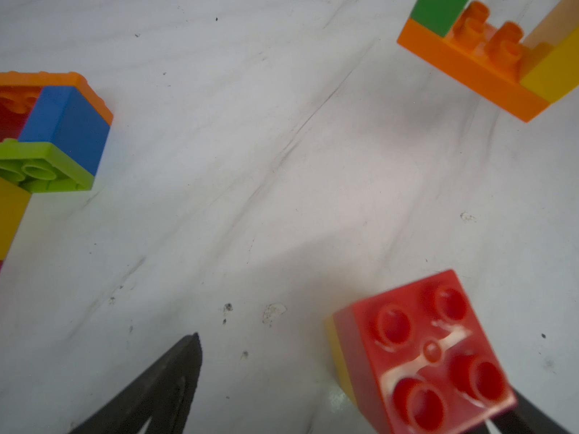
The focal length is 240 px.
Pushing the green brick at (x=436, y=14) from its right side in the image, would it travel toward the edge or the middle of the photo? the middle
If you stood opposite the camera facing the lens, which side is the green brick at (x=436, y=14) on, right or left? left
